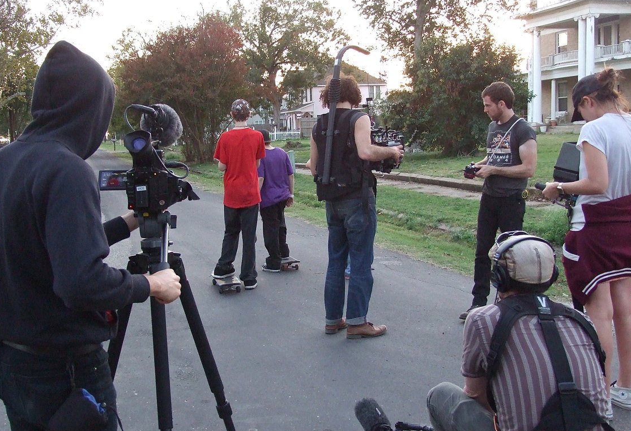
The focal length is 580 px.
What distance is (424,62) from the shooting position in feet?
68.1

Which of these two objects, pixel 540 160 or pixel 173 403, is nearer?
pixel 173 403

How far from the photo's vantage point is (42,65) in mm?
2032

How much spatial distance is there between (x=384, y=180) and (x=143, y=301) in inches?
557

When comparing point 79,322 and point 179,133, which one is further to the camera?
point 179,133

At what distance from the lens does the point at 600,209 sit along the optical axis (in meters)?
3.57

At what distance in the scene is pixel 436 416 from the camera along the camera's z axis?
8.88 ft

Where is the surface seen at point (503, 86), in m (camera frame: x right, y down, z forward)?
(1.53, -1.05, 4.73)

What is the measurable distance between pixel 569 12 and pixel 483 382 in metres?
36.1

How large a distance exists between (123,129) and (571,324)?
48919mm

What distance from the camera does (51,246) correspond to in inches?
71.1

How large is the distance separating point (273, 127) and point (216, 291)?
5520cm

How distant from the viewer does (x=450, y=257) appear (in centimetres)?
740

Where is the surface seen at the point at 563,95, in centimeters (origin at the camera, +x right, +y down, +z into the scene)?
(1578, -765, 3714)

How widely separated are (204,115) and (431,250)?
72.6ft

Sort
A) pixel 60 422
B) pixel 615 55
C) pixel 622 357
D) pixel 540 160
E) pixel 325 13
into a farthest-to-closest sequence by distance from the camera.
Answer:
pixel 325 13
pixel 615 55
pixel 540 160
pixel 622 357
pixel 60 422

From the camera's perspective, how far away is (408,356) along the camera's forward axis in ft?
14.3

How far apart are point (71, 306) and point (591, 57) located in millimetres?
35722

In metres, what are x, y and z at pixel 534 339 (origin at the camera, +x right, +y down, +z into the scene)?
(0.83, 0.47, 2.22)

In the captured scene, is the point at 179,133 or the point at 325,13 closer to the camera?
the point at 179,133

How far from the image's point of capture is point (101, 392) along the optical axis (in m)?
2.08

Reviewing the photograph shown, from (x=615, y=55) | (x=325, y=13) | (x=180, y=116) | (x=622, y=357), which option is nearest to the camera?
(x=622, y=357)

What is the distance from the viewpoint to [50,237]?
1807 millimetres
